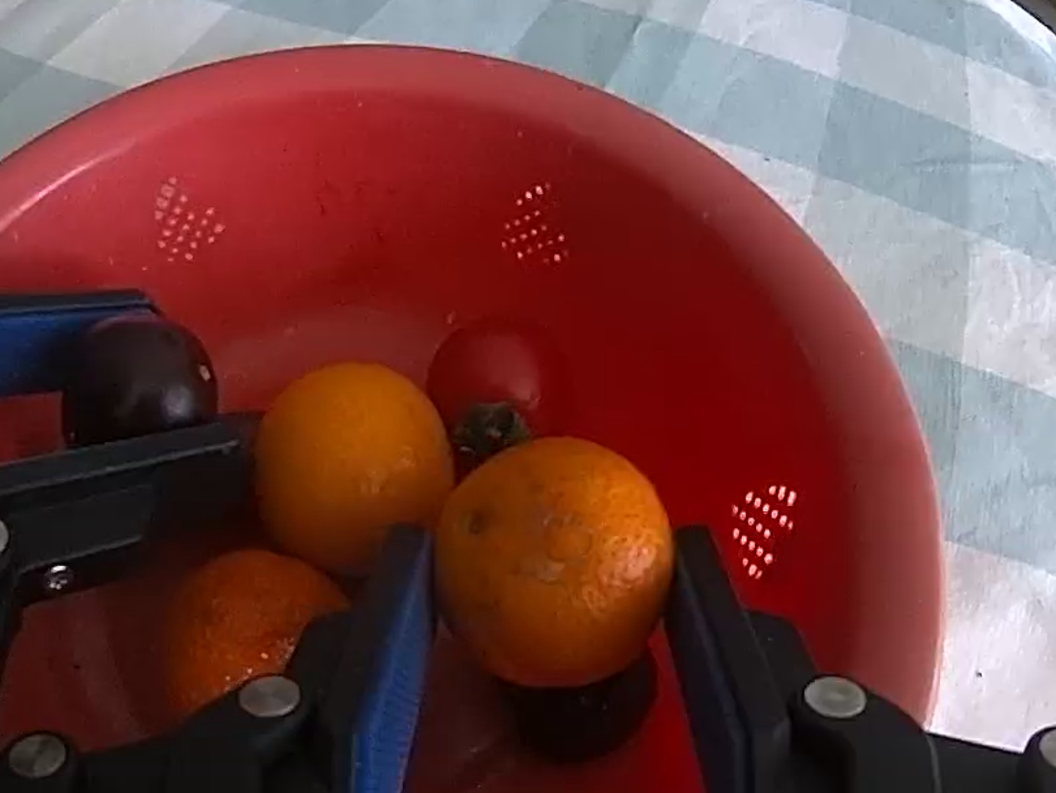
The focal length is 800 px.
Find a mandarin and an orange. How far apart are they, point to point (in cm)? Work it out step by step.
Mandarin: pixel (245, 635), depth ~ 11.3 cm
Orange: pixel (554, 560), depth ~ 10.5 cm
Offset in the image plane ~ 5.1 cm
Depth offset = 11.3 - 10.5 = 0.8 cm
Total distance = sqrt(offset in the image plane**2 + depth offset**2) = sqrt(5.1**2 + 0.8**2) = 5.2 cm
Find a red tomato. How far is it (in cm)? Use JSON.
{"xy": [496, 368], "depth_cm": 15.3}
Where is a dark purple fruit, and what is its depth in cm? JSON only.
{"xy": [144, 377], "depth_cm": 11.5}
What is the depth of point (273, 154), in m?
0.166
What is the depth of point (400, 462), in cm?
13.6
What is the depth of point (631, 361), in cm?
16.5
